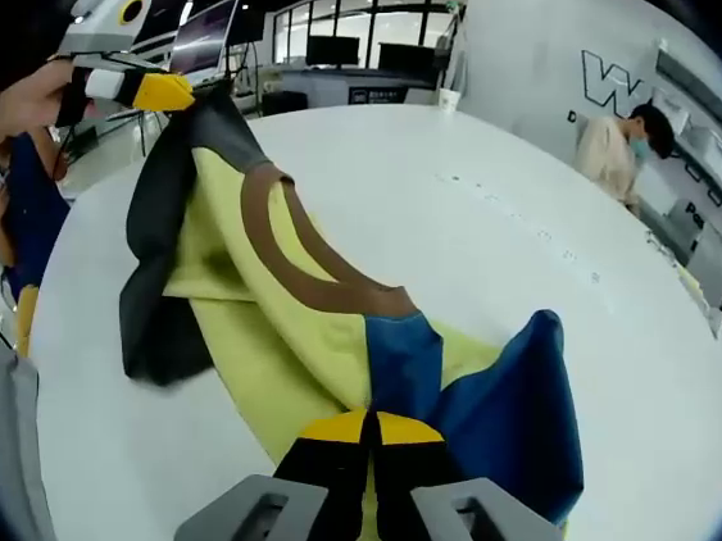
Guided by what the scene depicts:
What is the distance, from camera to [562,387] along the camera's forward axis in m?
0.107

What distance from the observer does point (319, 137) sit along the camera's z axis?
1.442ft

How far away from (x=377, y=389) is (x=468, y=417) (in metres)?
0.053

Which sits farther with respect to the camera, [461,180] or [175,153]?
[461,180]

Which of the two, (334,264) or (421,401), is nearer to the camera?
(421,401)

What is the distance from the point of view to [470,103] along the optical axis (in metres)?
1.991

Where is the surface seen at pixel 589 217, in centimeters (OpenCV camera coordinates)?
(41.7, -10.7, 36.1)

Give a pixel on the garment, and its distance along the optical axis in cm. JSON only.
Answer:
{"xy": [308, 314], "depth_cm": 14.6}

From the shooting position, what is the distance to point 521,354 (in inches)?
5.31

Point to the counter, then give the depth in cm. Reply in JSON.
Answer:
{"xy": [475, 224], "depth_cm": 27.6}

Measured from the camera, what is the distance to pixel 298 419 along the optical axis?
12.2 centimetres

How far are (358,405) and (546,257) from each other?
260 millimetres

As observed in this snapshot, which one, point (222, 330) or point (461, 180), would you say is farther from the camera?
point (461, 180)

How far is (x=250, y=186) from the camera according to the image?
0.531 feet

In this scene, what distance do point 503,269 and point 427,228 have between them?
84mm

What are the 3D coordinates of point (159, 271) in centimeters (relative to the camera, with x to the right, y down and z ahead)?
(-15.1, -0.2, 16.3)

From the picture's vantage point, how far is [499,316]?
0.190 m

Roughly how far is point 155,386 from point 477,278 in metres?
0.259

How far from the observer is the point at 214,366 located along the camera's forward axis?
0.144 m
